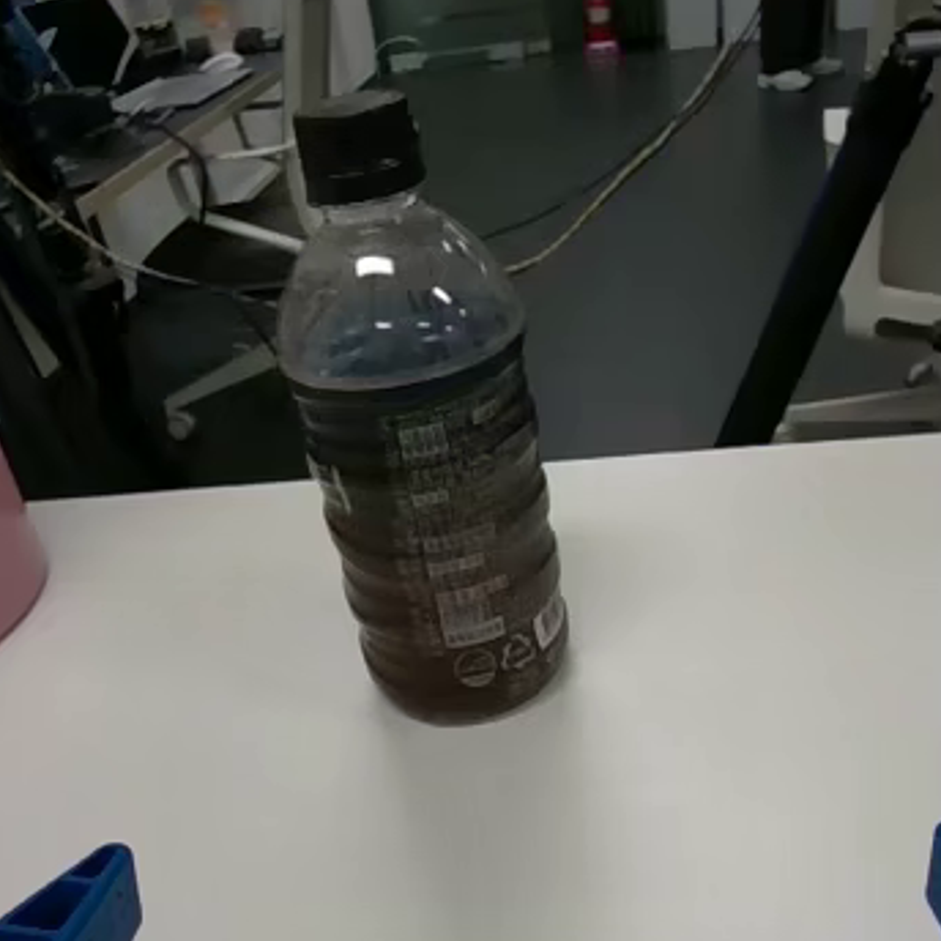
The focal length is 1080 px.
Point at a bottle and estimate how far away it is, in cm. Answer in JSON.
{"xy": [403, 367], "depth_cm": 27.3}
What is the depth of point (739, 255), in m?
3.096
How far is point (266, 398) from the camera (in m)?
2.671
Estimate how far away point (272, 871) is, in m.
0.299
